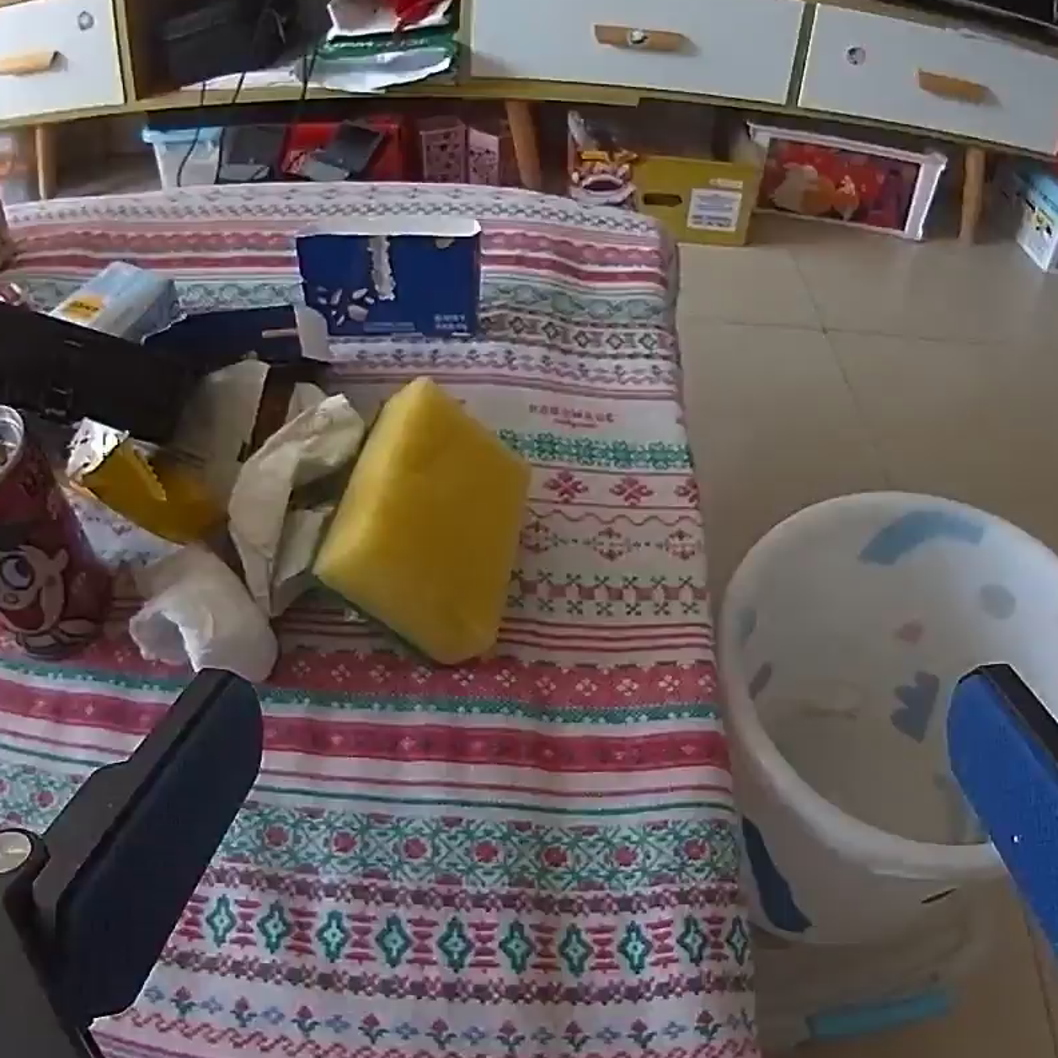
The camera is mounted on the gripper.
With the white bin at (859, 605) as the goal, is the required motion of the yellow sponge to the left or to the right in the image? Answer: right
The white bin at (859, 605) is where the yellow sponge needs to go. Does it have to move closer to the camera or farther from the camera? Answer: farther
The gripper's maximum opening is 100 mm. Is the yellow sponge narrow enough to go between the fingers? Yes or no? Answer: Yes
